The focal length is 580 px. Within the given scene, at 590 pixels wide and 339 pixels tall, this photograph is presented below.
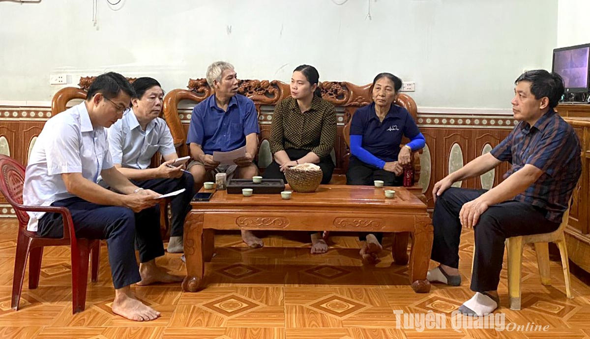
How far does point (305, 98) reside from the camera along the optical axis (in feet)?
13.2

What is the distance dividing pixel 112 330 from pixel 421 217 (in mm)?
1546

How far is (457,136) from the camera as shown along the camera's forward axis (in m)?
4.57

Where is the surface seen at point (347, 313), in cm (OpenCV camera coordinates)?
(25, 67, 270)

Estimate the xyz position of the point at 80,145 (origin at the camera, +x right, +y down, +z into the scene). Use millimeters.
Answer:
(-984, -108, 2660)

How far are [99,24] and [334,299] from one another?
2.88 meters

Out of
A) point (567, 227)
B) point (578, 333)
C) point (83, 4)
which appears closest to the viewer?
point (578, 333)

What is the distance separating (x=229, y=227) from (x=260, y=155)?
5.35 feet

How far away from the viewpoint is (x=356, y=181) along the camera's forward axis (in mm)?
3807

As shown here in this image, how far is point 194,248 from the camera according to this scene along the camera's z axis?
115 inches

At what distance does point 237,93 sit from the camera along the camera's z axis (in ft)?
14.2

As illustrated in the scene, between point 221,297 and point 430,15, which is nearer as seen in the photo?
point 221,297

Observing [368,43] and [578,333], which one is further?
[368,43]

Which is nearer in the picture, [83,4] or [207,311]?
[207,311]

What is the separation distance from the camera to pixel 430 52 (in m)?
4.48

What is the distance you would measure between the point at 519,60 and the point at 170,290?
126 inches

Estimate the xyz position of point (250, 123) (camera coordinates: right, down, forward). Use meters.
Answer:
(-0.31, -0.32, 4.02)

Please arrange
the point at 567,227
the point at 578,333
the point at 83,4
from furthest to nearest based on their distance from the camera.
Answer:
the point at 83,4
the point at 567,227
the point at 578,333

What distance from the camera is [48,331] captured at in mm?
2443

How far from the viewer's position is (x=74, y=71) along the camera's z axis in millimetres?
4461

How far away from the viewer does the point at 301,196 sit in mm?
3084

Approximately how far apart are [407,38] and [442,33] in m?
0.28

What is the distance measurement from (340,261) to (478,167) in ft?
3.28
